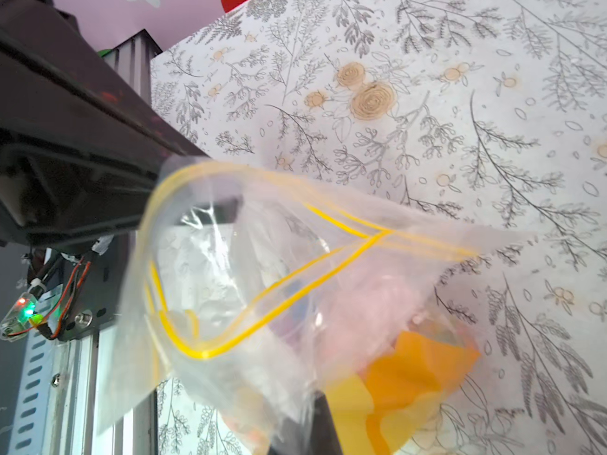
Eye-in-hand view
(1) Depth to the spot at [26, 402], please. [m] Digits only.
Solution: 0.269
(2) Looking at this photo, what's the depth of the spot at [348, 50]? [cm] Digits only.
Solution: 31.2
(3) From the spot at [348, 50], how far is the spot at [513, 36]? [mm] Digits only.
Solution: 138
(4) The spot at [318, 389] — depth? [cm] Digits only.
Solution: 8.5
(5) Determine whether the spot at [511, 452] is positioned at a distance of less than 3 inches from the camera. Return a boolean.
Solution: false
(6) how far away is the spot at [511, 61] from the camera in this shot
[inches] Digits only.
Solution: 9.7
